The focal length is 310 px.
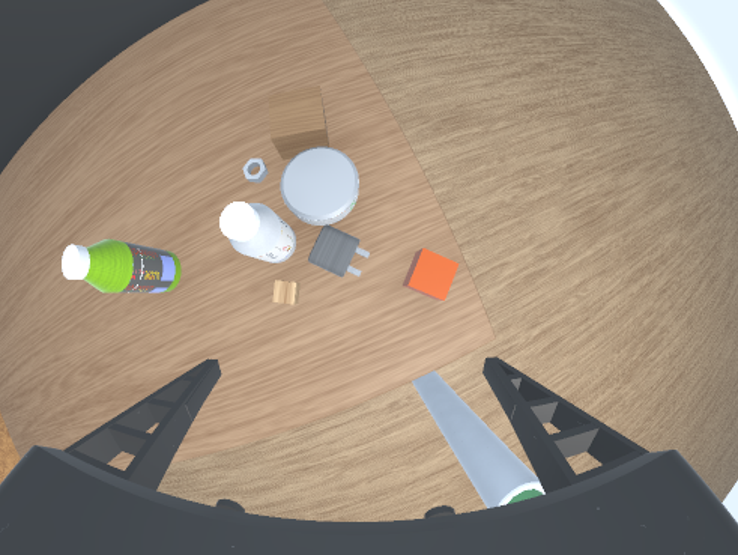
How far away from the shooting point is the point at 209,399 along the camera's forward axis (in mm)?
333

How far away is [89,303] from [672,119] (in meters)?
2.957

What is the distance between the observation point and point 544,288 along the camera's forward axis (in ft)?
3.697

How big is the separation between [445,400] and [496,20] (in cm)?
184.1

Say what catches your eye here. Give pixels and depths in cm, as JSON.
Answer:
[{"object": "block", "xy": [298, 121], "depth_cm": 29.0}, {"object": "bottle", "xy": [257, 232], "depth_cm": 23.8}, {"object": "nut", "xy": [251, 166], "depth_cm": 33.7}, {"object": "charger", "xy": [335, 251], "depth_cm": 32.3}, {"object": "cube", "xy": [430, 274], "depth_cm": 30.7}, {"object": "can", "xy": [320, 185], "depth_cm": 31.2}]

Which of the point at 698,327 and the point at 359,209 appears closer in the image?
the point at 359,209

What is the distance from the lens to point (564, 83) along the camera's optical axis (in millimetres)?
1172

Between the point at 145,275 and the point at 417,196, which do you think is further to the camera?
the point at 417,196

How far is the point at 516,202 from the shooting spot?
1.134 m

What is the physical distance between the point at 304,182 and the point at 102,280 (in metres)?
0.227

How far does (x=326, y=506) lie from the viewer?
106.4 cm

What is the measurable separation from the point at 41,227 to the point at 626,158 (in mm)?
2220

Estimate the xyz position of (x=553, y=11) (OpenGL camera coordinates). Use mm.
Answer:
(1183, 1710, -1200)

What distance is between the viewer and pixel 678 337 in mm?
1157

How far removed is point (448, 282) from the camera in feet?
1.007

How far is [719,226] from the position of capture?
120.9cm

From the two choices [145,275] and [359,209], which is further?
[359,209]

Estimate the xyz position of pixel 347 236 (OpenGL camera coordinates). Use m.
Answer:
(-0.022, 0.043, -0.326)
